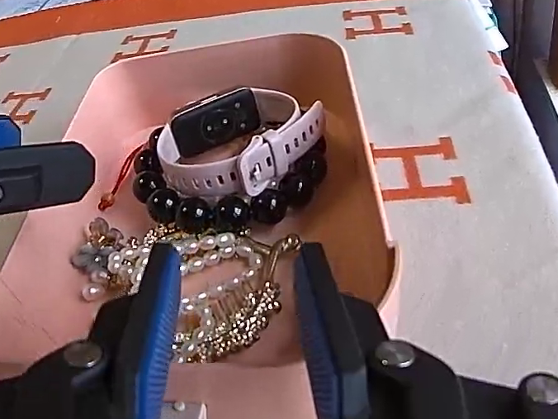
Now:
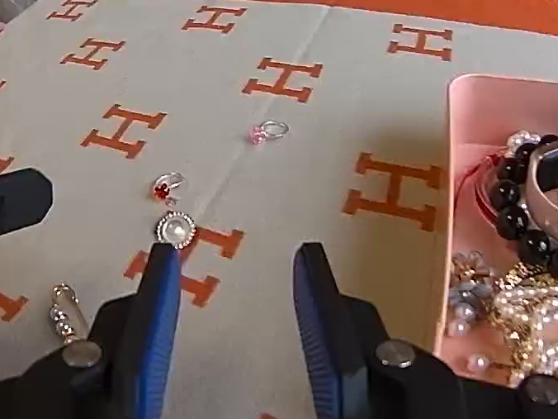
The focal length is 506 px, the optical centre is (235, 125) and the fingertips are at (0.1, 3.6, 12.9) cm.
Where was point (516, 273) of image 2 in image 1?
[153, 235]
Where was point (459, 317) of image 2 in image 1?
[93, 282]
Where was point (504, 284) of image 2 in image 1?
[127, 247]
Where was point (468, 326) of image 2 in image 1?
[101, 288]
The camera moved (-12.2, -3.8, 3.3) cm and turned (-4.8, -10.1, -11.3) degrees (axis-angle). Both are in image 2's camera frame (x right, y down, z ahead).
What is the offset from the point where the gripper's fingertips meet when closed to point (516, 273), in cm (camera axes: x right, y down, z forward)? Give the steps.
Same point in image 1: (153, 235)
Lens distortion: too large to triangulate
Depth ≈ 18.2 cm
Right of the camera ≈ 11.8 cm
Down from the camera ≈ 6.2 cm
Offset = (right, down, depth) − fingertips = (11.8, 6.2, 18.2) − (0.1, 3.6, 12.9) = (11.7, 2.6, 5.3) cm
If I closed now, would that point be between the fingertips? no
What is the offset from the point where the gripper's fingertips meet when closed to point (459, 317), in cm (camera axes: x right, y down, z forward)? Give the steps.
Same point in image 1: (93, 282)
Lens distortion: too large to triangulate
Depth ≈ 17.7 cm
Right of the camera ≈ 8.9 cm
Down from the camera ≈ 7.6 cm
Offset = (right, down, depth) − fingertips = (8.9, 7.6, 17.7) − (0.1, 3.6, 12.9) = (8.8, 4.0, 4.8) cm
If I closed now, would that point be between the fingertips? no
